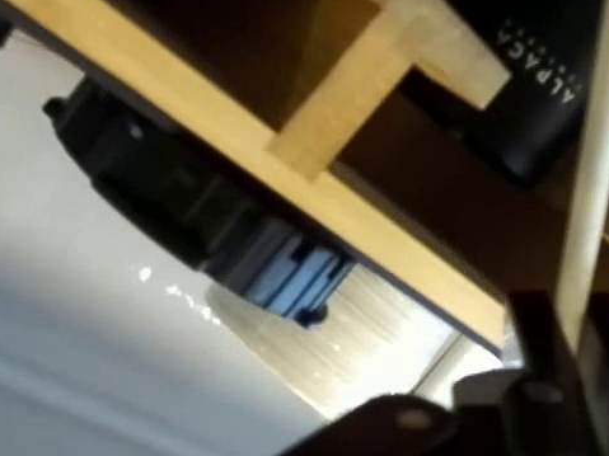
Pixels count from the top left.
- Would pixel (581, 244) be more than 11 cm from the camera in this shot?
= yes
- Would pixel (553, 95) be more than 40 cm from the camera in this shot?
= no
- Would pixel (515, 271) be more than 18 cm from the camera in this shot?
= yes
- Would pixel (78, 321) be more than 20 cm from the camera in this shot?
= yes
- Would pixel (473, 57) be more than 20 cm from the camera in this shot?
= no
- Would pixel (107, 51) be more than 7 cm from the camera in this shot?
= yes
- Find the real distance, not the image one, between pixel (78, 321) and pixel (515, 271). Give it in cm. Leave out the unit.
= 15.1
